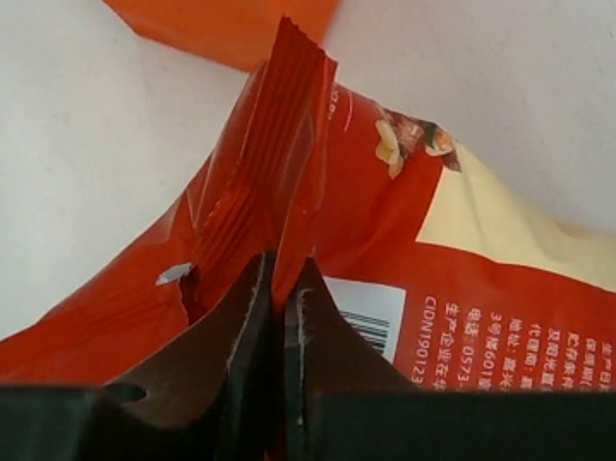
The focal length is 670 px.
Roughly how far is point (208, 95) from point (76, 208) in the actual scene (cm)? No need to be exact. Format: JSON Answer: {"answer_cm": 11}
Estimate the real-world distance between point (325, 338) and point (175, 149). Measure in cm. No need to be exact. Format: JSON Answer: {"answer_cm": 32}
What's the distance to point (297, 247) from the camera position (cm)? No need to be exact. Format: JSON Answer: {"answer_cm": 13}
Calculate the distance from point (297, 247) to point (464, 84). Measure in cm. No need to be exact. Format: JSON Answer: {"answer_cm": 29}
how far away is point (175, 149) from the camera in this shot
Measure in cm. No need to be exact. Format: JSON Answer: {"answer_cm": 40}
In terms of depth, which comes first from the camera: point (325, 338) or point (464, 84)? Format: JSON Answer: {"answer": "point (325, 338)"}
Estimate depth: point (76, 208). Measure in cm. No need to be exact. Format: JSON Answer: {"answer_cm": 41}
